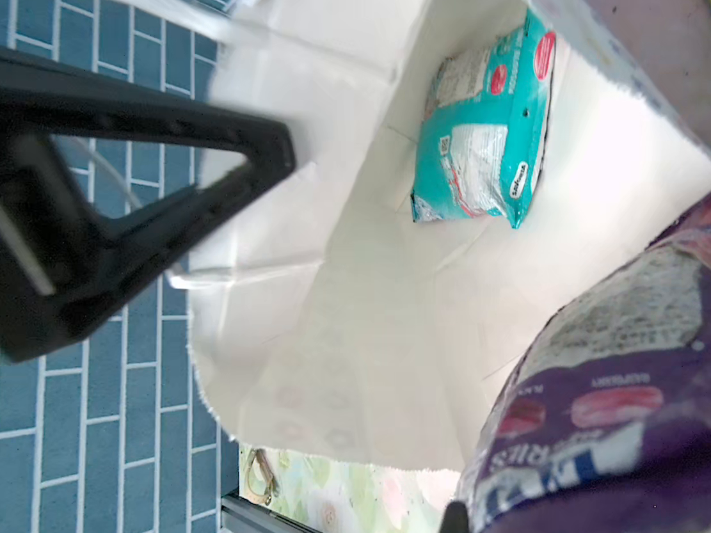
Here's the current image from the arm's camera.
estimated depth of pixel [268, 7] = 4.8 inches
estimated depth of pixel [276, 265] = 6.9 inches
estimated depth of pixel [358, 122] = 6.1 inches
